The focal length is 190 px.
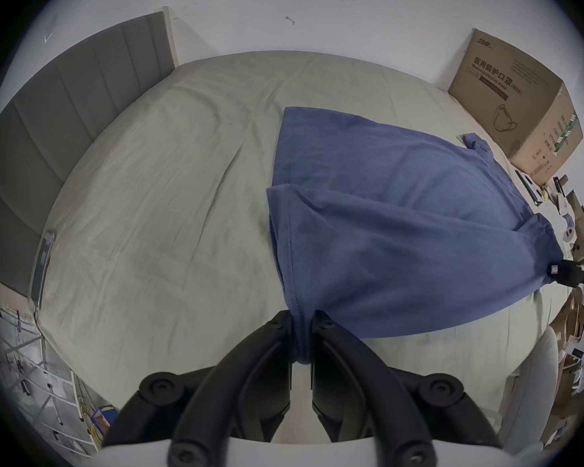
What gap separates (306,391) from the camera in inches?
4.98

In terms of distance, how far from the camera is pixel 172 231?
18.7 cm

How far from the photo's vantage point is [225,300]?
15.9cm

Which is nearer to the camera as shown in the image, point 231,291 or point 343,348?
point 343,348

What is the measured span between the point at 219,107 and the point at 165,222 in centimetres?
26.3

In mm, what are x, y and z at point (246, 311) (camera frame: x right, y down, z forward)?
(-41, 69, 156)

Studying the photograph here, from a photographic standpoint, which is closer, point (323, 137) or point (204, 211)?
point (204, 211)

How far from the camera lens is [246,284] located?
0.547ft

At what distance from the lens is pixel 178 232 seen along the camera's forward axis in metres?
0.187

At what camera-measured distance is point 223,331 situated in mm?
147

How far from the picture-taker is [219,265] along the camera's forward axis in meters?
0.173

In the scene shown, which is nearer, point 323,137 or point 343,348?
point 343,348

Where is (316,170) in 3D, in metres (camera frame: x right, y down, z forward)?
(0.029, -0.076, 0.218)

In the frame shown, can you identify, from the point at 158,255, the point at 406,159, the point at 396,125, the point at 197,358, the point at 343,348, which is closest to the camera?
the point at 343,348

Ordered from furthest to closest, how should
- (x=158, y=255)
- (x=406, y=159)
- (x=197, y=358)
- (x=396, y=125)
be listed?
(x=396, y=125) > (x=406, y=159) > (x=158, y=255) > (x=197, y=358)

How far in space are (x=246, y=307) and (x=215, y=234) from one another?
0.081m

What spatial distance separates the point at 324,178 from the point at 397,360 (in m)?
0.209

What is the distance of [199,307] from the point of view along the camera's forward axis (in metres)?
0.155

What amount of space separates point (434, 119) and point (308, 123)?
1.286 ft

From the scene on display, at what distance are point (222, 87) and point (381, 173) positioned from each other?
432mm

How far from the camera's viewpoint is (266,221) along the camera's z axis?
19.6 centimetres

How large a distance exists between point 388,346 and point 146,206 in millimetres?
319

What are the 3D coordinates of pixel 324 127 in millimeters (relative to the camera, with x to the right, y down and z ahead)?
(50, -165, 264)
